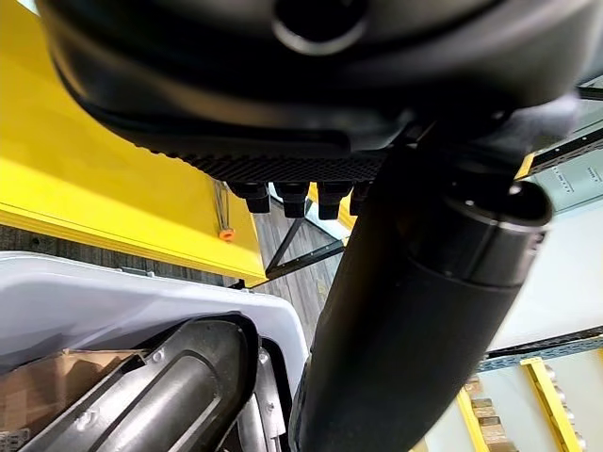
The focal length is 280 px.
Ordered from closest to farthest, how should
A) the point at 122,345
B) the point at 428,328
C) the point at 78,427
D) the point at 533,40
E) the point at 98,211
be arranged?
the point at 533,40 → the point at 428,328 → the point at 78,427 → the point at 122,345 → the point at 98,211

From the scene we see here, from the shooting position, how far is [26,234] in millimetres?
583

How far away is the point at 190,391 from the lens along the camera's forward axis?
30.8cm

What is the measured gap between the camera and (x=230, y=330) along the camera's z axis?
15.18 inches

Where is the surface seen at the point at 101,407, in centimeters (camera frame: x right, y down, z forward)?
(-18.9, 14.6, 24.5)

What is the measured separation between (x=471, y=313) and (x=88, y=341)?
1.144 feet

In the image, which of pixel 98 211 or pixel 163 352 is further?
pixel 98 211

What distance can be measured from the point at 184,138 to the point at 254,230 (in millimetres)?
914

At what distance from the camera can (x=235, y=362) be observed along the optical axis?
36.9 cm

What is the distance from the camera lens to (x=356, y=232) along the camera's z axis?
0.071 metres

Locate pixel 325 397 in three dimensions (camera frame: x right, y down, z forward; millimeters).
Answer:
(2, 44, 79)

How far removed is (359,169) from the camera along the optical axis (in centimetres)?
7.7

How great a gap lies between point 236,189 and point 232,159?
44 mm

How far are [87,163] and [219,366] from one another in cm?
48.1

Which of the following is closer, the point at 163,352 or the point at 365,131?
the point at 365,131

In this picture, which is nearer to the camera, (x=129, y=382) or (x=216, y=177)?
(x=216, y=177)

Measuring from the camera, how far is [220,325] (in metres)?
0.376

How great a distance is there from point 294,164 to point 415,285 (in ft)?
0.147

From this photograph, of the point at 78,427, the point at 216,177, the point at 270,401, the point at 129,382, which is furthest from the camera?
the point at 270,401

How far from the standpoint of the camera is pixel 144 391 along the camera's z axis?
0.274 metres

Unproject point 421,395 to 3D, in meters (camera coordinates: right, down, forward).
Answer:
(0.026, 0.038, 0.070)

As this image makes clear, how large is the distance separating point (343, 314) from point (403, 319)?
0.015m

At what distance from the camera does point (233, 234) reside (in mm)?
823
